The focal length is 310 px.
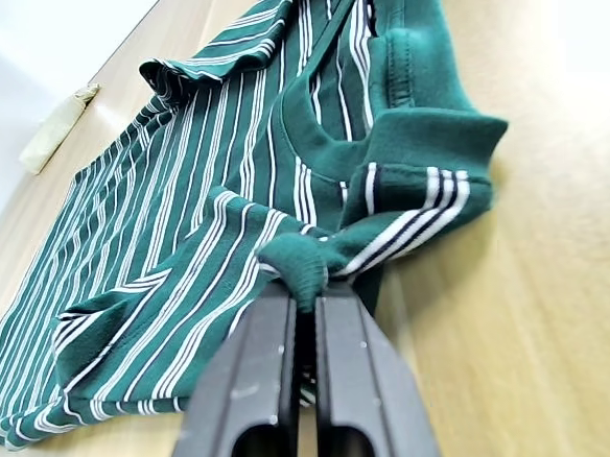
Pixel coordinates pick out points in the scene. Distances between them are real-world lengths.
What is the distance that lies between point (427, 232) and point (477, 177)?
2.4 cm

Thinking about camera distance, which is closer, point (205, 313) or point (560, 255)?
point (560, 255)

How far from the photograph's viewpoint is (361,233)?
0.300 ft

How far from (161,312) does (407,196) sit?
136mm

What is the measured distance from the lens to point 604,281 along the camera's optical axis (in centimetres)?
8.2

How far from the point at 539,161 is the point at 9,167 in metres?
0.966

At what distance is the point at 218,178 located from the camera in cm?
21.3

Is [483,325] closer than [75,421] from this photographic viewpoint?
Yes

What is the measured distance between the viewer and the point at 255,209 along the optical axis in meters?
0.148

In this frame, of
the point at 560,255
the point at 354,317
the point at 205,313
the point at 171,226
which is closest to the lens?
the point at 354,317

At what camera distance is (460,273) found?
0.101 m

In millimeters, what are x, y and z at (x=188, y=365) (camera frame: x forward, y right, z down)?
(125, -47, 56)

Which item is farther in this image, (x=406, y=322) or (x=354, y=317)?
(x=406, y=322)

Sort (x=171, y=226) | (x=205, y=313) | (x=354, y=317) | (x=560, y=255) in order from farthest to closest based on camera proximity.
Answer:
(x=171, y=226) → (x=205, y=313) → (x=560, y=255) → (x=354, y=317)

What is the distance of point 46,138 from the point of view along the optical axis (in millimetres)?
657

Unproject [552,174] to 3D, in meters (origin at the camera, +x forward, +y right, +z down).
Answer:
(0.100, 0.077, -0.017)

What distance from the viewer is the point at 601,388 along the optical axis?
73 mm

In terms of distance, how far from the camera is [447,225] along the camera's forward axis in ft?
0.311

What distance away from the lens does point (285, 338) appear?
0.065 m

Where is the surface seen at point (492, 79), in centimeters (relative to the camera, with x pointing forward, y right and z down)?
(12.8, 7.3, -5.8)

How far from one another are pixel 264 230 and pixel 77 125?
69.0cm
